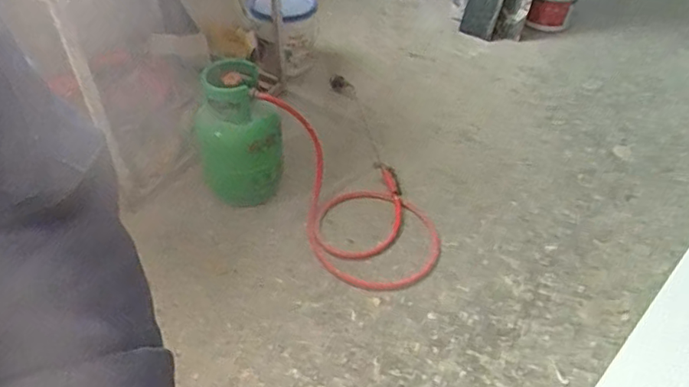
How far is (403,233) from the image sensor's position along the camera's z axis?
164.6 centimetres

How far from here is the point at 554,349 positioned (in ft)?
4.557

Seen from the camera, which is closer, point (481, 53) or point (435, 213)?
point (435, 213)

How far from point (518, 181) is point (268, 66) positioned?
1.113 m

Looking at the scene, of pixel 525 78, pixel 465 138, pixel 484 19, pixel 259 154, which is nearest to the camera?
pixel 259 154

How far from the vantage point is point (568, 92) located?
2.073 m

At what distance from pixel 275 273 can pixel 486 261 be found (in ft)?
1.948

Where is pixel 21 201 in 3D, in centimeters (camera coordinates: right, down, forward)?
(-16.8, 0.4, 29.3)

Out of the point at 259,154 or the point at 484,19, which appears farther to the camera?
the point at 484,19

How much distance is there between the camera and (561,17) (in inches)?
87.40

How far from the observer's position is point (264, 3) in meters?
2.182

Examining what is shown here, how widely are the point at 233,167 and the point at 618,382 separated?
141.0cm

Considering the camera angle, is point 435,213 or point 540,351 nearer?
point 540,351

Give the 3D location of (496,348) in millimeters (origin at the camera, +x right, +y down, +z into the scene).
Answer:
(377, 384, 1396)

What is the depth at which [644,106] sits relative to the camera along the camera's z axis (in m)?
1.967

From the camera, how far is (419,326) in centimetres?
144.9

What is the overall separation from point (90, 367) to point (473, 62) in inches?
85.96

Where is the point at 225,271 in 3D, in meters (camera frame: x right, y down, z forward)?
(-0.336, 0.220, 1.591)

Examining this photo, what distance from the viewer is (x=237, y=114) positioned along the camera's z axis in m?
1.565

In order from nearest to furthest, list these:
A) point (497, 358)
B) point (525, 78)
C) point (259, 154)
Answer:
point (497, 358) → point (259, 154) → point (525, 78)

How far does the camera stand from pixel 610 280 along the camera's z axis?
151.3cm

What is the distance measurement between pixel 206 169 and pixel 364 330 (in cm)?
74.8

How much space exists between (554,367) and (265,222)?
887 mm
